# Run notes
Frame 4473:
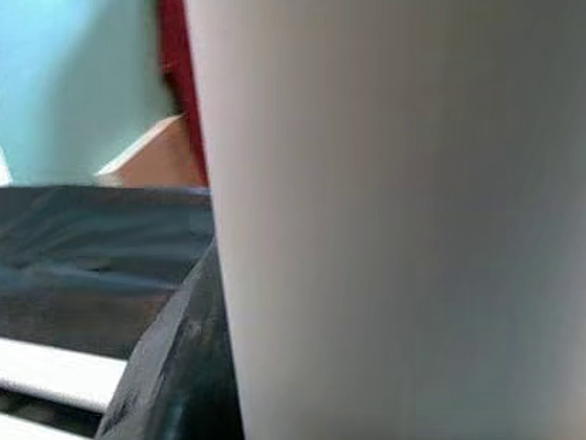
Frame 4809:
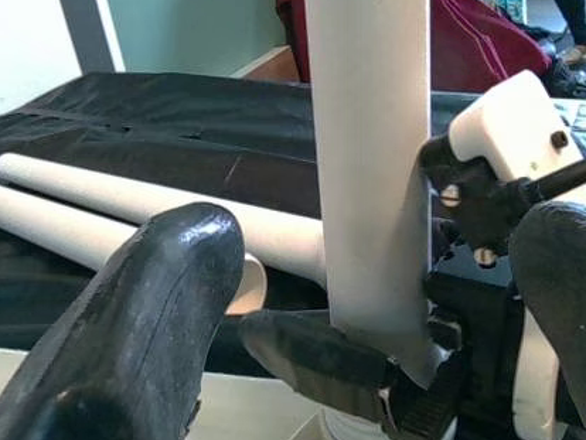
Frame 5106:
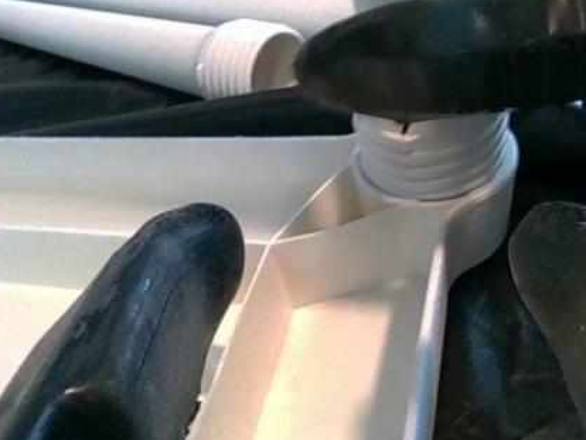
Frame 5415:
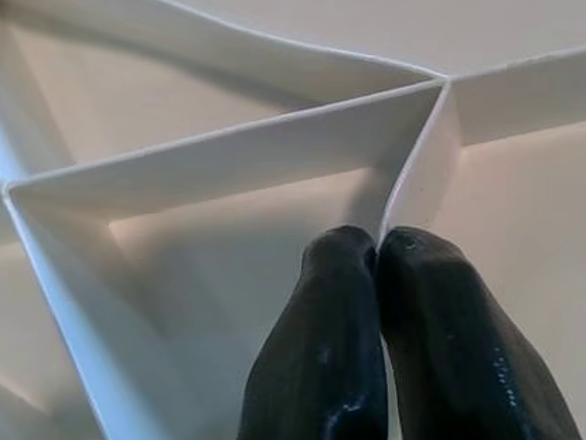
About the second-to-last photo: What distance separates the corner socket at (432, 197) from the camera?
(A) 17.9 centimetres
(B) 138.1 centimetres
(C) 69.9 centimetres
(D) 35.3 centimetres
(A)
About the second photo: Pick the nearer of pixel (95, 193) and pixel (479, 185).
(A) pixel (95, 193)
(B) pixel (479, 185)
(B)
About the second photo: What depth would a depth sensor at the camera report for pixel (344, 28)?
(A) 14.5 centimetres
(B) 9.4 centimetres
(A)
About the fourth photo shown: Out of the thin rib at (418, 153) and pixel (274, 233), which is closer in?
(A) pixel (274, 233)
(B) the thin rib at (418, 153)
(B)
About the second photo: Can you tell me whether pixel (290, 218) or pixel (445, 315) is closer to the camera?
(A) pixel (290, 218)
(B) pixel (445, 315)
(B)
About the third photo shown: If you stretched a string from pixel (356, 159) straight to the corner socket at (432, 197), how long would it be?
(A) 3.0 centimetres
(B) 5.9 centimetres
(A)
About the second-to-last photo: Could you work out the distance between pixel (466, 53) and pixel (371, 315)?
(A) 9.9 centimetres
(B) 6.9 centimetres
(A)
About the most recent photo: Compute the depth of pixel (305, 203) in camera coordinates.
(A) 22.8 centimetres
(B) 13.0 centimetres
(B)
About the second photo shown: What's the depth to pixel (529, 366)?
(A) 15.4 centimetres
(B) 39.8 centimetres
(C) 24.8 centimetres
(A)
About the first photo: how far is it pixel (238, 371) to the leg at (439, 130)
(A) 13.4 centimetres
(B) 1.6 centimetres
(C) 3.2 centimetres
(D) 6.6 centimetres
(C)
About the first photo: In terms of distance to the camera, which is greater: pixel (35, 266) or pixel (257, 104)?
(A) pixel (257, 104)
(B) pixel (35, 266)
(B)
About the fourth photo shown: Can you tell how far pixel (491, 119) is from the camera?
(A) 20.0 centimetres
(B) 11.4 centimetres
(B)
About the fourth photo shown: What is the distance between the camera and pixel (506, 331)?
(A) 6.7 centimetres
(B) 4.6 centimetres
(A)
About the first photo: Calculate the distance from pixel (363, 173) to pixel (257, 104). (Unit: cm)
1.1 centimetres
